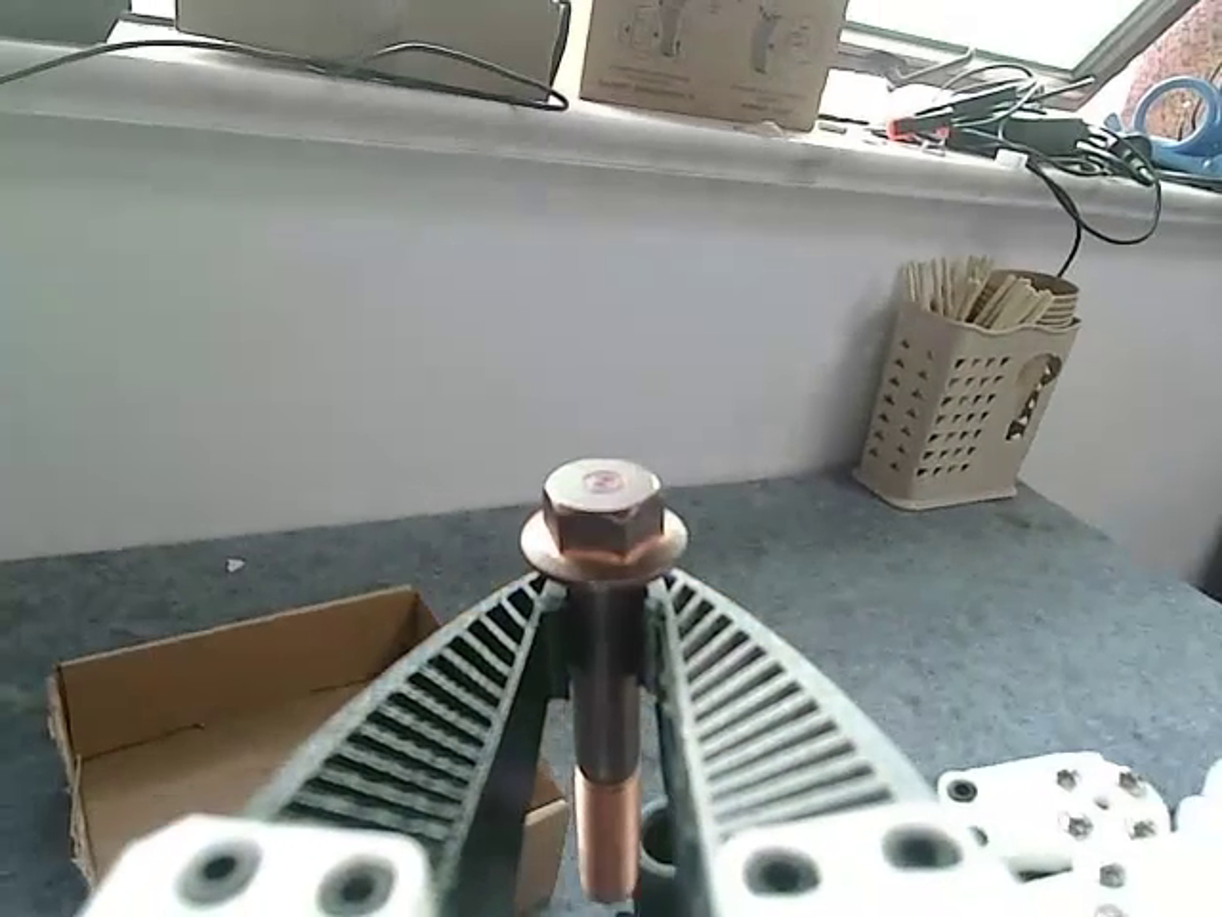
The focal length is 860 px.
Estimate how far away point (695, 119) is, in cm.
53.5
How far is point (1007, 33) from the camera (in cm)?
107.0
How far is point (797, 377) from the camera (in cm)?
68.5
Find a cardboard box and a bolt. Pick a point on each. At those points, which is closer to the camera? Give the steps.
Cardboard box: at (711, 58), depth ≈ 52.2 cm
Bolt: at (604, 507), depth ≈ 11.7 cm
Depths: 11.7 < 52.2
Closer: bolt
